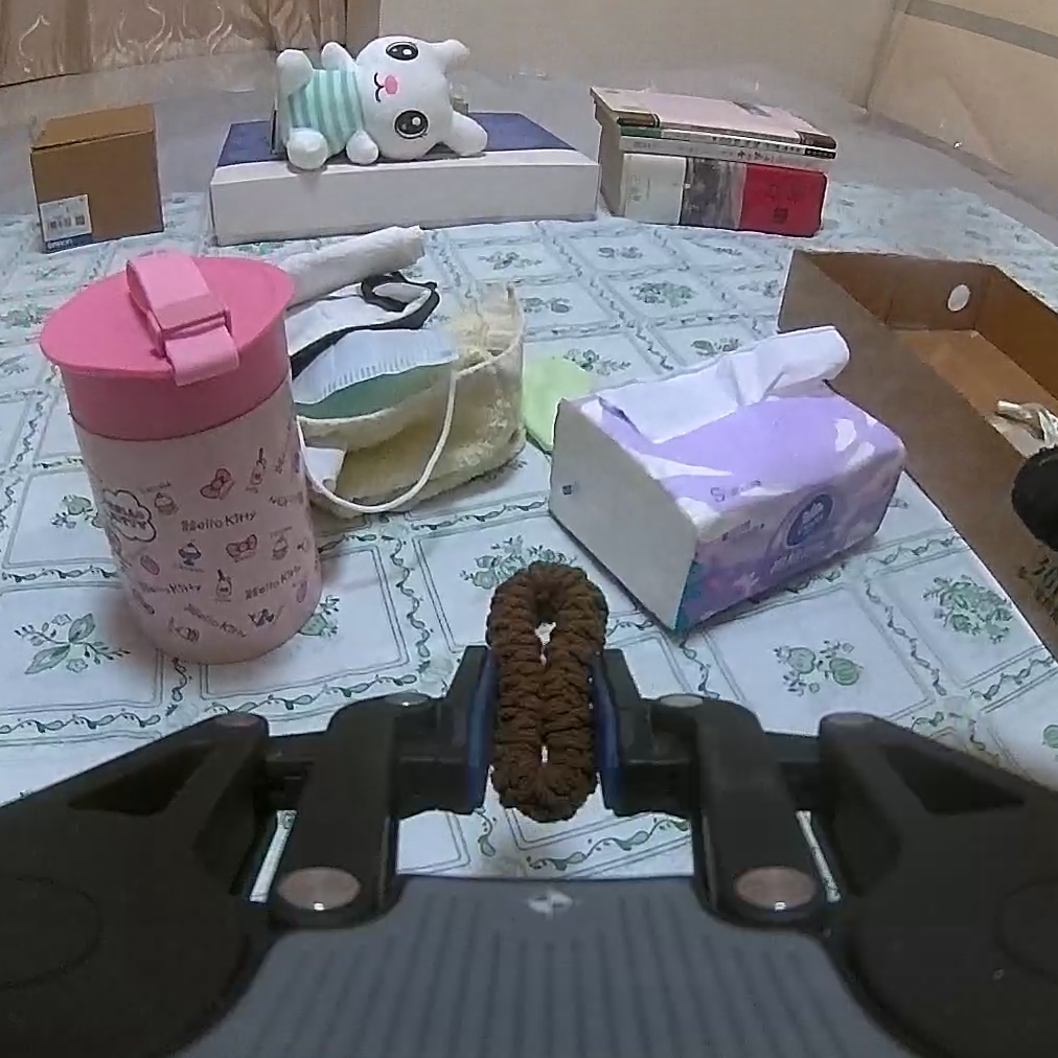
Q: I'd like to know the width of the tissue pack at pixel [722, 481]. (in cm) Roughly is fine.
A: Best guess: 10 centimetres.
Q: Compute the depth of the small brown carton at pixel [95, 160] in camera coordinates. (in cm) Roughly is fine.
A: It's roughly 57 centimetres from the lens.
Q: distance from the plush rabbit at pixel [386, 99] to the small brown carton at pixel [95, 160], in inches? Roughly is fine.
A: About 11 inches apart.
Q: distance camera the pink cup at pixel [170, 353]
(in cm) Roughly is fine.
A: Maybe 20 centimetres.
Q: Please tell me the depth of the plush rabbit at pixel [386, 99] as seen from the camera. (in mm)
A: Looks like 609 millimetres.
